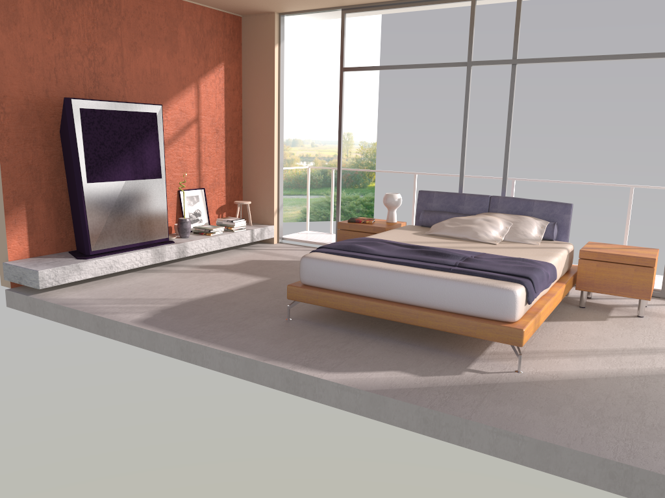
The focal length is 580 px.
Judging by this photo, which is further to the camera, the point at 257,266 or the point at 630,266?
the point at 257,266

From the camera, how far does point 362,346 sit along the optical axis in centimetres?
433

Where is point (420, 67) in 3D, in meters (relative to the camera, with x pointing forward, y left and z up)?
(6.90, -1.05, 2.17)

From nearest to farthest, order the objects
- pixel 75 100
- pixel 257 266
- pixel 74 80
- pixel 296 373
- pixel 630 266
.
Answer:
pixel 296 373
pixel 630 266
pixel 75 100
pixel 74 80
pixel 257 266

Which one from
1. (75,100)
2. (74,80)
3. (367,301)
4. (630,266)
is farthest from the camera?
(74,80)

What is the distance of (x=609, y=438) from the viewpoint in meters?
3.08

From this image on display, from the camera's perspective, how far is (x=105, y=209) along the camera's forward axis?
595cm

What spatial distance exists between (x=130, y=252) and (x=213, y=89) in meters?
2.71

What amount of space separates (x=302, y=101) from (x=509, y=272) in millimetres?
22027

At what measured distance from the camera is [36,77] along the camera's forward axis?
563cm

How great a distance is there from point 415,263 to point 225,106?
455cm

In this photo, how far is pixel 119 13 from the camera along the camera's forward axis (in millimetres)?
6336

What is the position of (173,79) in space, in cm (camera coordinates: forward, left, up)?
(709, 196, 209)

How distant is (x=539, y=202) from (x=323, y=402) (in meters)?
3.46

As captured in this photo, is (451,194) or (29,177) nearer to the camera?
(29,177)

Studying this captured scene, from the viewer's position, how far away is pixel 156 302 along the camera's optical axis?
5324 mm

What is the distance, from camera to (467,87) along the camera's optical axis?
21.6ft

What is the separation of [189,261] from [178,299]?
1676 mm

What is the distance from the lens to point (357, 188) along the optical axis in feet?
87.6

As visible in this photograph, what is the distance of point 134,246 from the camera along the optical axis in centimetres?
629

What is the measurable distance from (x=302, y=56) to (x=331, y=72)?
4.80ft

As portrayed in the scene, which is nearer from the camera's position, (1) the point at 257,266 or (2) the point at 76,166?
(2) the point at 76,166

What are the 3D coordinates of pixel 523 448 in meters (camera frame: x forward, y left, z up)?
(3.10, -1.03, -1.07)
